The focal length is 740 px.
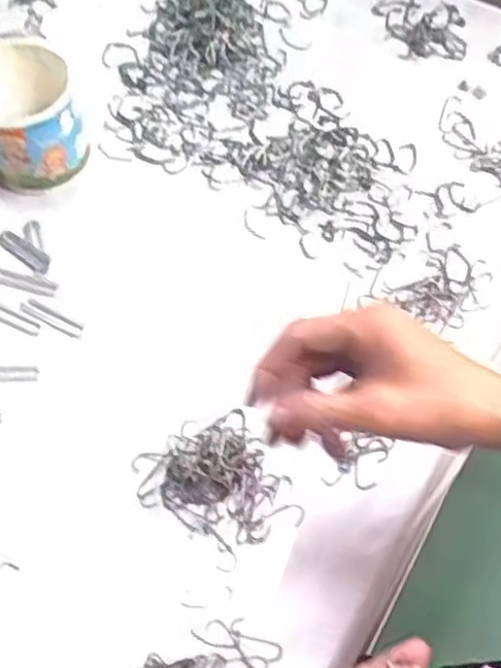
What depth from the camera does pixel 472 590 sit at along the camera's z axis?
119.3 centimetres

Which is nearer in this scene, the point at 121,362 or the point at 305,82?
the point at 121,362

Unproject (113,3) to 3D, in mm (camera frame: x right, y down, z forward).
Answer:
(-122, -301, 796)

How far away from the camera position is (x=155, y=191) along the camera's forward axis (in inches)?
25.92

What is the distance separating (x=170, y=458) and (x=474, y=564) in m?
0.866

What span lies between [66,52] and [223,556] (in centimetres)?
51.2

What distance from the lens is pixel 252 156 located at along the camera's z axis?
66.5cm

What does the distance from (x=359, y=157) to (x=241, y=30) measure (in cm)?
18.0

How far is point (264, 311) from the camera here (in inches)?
22.61

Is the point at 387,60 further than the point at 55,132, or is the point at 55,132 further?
the point at 387,60

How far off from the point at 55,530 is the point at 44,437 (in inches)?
2.80

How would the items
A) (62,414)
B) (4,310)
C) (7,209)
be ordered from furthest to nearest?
(7,209), (4,310), (62,414)

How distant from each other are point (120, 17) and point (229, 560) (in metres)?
0.549

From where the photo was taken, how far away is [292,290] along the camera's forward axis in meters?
0.585

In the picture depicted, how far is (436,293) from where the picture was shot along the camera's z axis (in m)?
0.572

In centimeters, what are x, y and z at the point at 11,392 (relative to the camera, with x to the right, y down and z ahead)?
(-16.7, 4.6, 55.8)

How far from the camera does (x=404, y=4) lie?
0.761 meters

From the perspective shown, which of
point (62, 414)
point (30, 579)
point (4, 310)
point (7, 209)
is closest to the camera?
point (30, 579)

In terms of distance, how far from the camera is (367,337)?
0.343 m

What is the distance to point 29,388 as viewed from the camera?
558 millimetres

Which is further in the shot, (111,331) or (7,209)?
(7,209)

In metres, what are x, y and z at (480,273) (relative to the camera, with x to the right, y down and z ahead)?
(0.180, -0.045, 0.579)

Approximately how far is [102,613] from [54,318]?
0.765 feet
